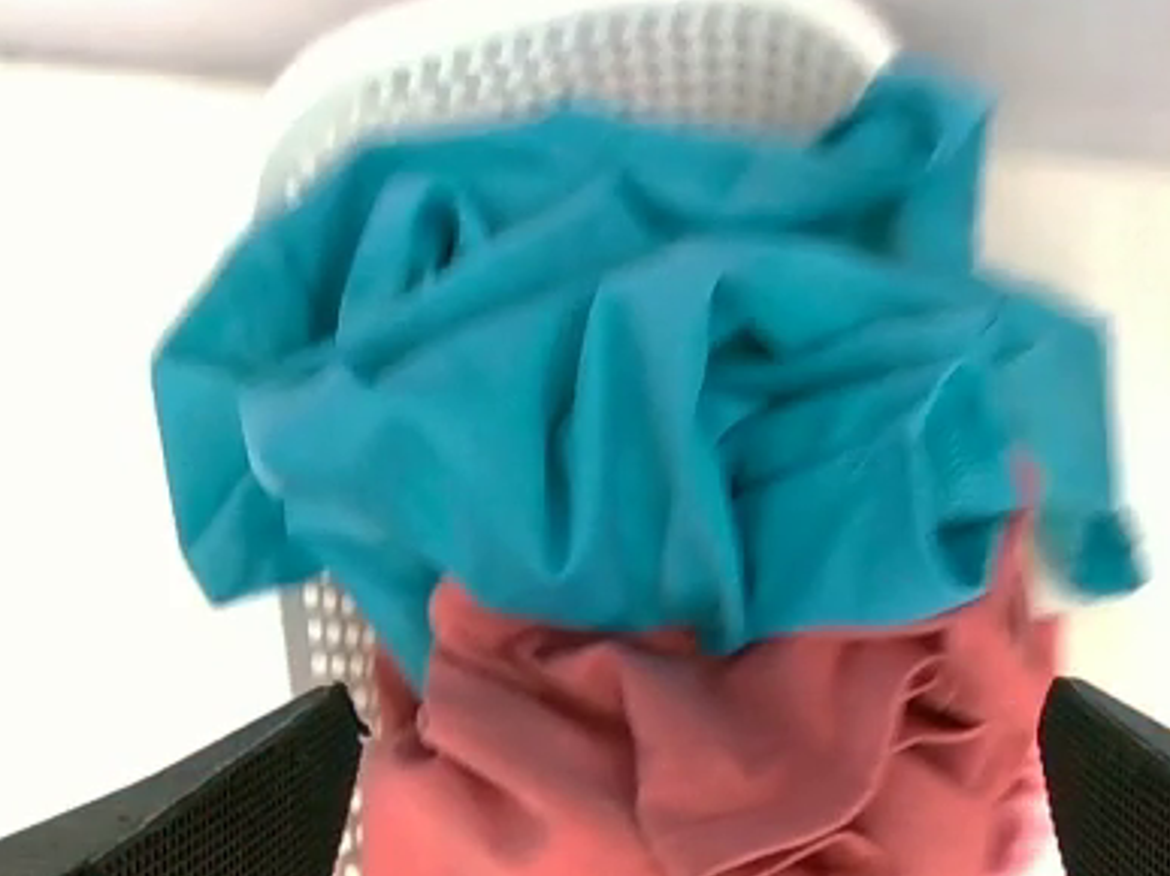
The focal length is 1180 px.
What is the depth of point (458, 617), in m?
0.35
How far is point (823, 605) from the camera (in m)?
0.31
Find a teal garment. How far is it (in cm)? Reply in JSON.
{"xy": [636, 409], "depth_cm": 31.3}
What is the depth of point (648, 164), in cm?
41.1
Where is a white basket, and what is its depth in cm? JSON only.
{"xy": [578, 46], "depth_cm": 43.5}
